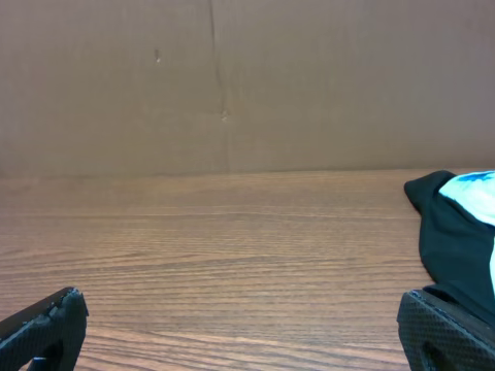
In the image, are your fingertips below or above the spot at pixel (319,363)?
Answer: above
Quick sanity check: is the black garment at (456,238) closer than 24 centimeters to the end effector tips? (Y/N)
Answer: N
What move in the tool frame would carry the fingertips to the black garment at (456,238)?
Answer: right 24.8 centimeters / down 14.7 centimeters / forward 25.4 centimeters
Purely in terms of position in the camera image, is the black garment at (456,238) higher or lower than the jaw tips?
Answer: higher
